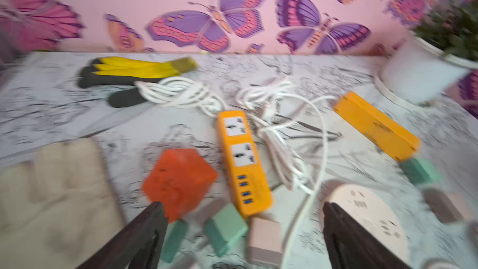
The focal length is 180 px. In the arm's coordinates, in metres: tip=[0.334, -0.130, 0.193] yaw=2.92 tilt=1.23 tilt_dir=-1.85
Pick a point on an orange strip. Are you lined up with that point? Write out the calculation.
Orange strip: at (242, 164)
Going straight down, the gripper lands at: (224, 255)
Error right in the image ~ 0.017 m
Error up in the image ~ 0.102 m
Image right, in the arm's axes = (cos(yaw), sin(yaw)) = (cos(2.92), sin(2.92)) = (-0.976, 0.220)
Image up, in the arm's axes = (-sin(yaw), cos(yaw)) = (-0.220, -0.976)
Move = error right * image right + error up * image up = 0.017 * (-0.976, 0.220) + 0.102 * (-0.220, -0.976) = (-0.039, -0.096) m
Goal = tip + move = (0.334, -0.130) + (-0.039, -0.096) = (0.295, -0.226) m
Distance to move = sqrt((-0.039)**2 + (-0.096)**2) = 0.104 m
Lined up (within 0.02 m)? 0.104 >= 0.02, so no
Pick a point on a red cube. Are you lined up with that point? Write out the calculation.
Red cube: at (178, 179)
Going straight down, the gripper lands at: (224, 255)
Error right in the image ~ -0.063 m
Error up in the image ~ 0.062 m
Image right, in the arm's axes = (cos(yaw), sin(yaw)) = (cos(2.92), sin(2.92)) = (-0.976, 0.220)
Image up, in the arm's axes = (-sin(yaw), cos(yaw)) = (-0.220, -0.976)
Move = error right * image right + error up * image up = -0.063 * (-0.976, 0.220) + 0.062 * (-0.220, -0.976) = (0.048, -0.074) m
Goal = tip + move = (0.334, -0.130) + (0.048, -0.074) = (0.382, -0.204) m
Distance to move = sqrt(0.048**2 + (-0.074)**2) = 0.088 m
Lined up (within 0.02 m)? 0.088 >= 0.02, so no
